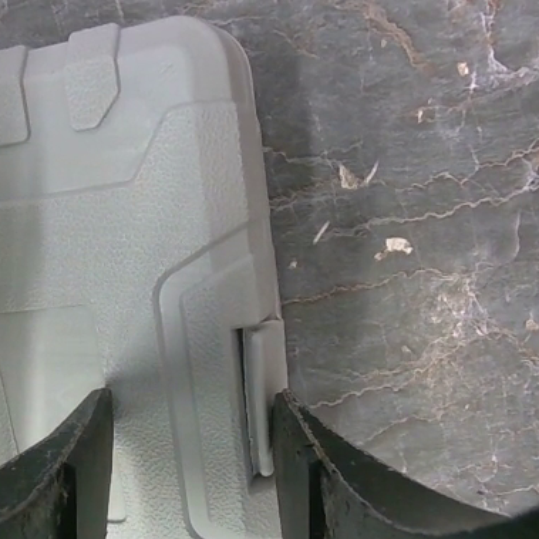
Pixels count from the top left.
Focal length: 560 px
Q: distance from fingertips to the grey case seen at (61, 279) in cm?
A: 4.7
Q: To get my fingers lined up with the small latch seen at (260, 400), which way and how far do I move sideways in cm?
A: right 1.8
